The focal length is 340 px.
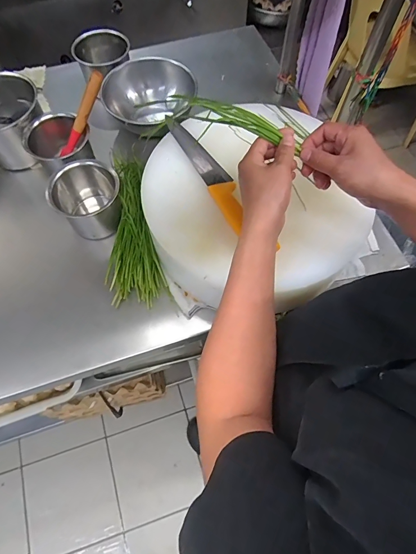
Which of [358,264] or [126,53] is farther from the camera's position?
[126,53]

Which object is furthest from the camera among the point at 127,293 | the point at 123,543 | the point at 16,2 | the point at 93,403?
the point at 16,2

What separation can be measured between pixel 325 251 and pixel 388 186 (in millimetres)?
145

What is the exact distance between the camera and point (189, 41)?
81.2 centimetres

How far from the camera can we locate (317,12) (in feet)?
2.097

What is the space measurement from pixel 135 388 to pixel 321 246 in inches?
25.42

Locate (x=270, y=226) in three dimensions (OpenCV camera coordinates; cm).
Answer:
(7.0, -5.7, 38.3)

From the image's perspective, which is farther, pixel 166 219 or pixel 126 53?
pixel 126 53

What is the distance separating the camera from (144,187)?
0.541 m

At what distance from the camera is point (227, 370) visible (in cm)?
33.0

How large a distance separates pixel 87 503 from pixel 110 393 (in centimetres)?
58.6

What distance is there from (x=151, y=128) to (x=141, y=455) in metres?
1.116

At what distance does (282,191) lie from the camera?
0.386 metres

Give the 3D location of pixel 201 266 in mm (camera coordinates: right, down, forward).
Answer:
(-9, -15, 485)

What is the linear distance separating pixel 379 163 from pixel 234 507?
36.7cm

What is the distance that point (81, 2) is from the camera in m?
1.336

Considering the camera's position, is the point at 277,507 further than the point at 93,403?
No

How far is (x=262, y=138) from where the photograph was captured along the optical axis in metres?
0.425

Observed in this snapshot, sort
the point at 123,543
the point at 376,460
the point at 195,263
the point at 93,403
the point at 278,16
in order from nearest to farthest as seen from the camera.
the point at 376,460, the point at 195,263, the point at 93,403, the point at 123,543, the point at 278,16

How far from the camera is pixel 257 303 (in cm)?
36.5

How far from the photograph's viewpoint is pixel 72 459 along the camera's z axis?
1.217 metres

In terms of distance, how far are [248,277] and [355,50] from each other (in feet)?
5.366

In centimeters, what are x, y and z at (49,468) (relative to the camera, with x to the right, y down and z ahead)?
(-56.1, 67.6, 120.7)
